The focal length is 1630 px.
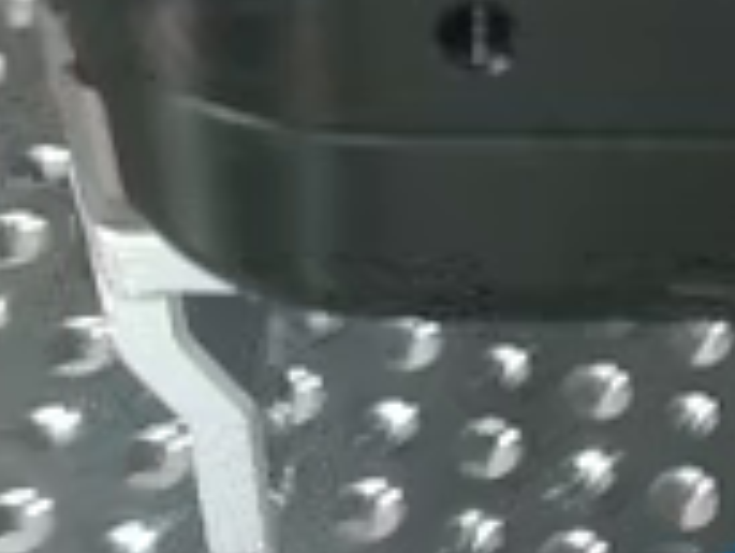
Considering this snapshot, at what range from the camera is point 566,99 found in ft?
0.266

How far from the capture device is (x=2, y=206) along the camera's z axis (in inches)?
9.10

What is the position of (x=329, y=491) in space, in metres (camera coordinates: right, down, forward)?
(-0.005, 0.028, 0.211)

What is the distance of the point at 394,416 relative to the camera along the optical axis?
220mm

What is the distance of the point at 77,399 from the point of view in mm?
213

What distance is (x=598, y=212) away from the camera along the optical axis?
3.40 inches

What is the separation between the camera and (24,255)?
0.226 meters

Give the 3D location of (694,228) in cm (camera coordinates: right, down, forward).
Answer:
(1.7, -0.3, 8.7)

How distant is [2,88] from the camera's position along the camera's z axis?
245mm

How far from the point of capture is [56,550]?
0.655 feet

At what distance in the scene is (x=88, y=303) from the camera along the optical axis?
0.224 m
